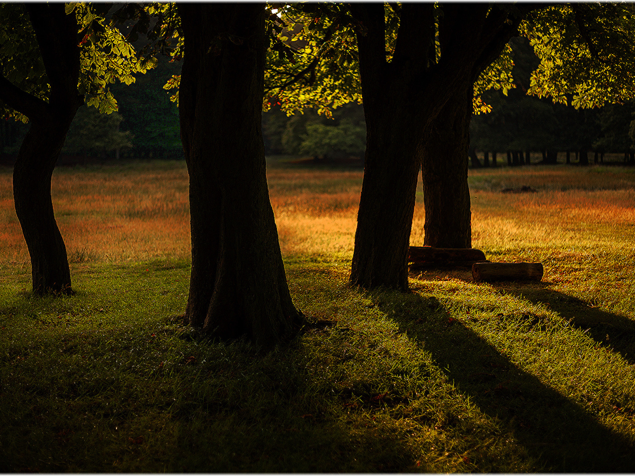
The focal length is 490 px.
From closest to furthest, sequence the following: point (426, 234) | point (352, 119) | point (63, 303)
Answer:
point (63, 303) < point (426, 234) < point (352, 119)

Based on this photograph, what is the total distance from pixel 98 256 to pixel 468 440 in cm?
1240

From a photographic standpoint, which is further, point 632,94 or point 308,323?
point 632,94

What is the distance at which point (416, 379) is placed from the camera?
514 cm

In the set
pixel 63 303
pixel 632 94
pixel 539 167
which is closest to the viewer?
pixel 63 303

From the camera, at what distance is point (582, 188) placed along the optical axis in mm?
29839

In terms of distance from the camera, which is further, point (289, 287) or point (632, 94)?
point (632, 94)

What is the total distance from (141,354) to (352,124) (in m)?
64.6

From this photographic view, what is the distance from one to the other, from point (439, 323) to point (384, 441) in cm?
282

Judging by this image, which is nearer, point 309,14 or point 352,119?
point 309,14

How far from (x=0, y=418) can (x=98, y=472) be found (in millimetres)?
1228

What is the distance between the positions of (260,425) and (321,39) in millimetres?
9684

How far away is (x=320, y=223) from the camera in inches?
789

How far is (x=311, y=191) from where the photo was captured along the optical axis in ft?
111

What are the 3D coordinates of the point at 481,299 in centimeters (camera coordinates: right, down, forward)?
(258, 98, 786)

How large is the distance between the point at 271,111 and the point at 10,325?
70.6 metres

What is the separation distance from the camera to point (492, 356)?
576 centimetres

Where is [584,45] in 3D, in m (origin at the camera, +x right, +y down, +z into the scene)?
(7.14, -5.15, 13.40)

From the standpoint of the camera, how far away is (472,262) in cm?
1118

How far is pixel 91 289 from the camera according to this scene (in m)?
9.60

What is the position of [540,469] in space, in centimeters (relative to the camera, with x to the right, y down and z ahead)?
(173, 180, 388)

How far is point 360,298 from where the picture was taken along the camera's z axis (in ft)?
25.7

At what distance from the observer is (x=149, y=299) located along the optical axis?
8389mm
